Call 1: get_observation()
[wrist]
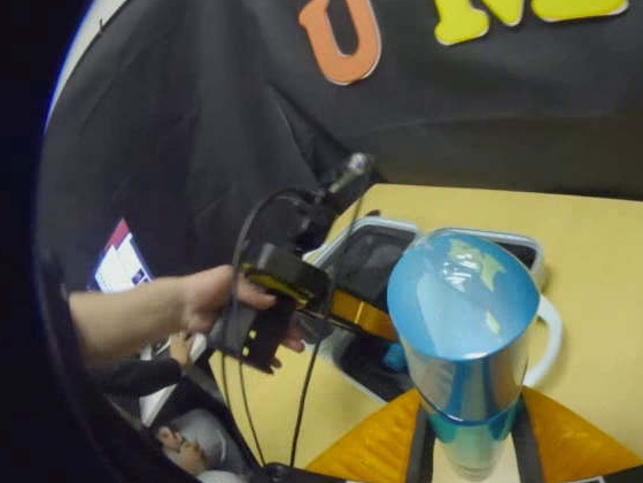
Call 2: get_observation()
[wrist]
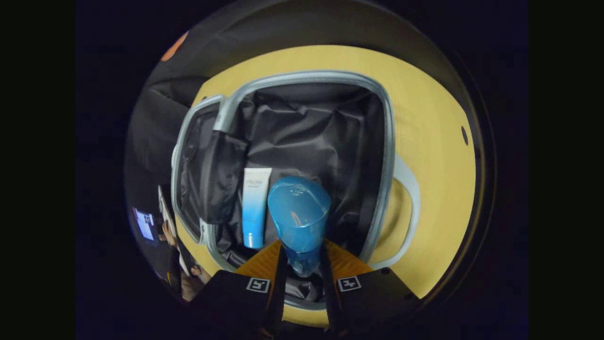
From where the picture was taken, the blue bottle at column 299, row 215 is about 8 centimetres away.
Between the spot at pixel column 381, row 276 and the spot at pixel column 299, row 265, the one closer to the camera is the spot at pixel column 381, row 276.
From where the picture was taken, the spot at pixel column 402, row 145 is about 21 centimetres away.
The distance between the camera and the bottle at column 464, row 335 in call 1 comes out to 7 centimetres.
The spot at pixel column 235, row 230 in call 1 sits 121 centimetres from the camera.
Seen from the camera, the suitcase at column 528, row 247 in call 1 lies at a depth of 49 centimetres.
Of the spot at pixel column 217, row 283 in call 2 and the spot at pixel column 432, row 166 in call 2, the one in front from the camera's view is the spot at pixel column 217, row 283 in call 2.
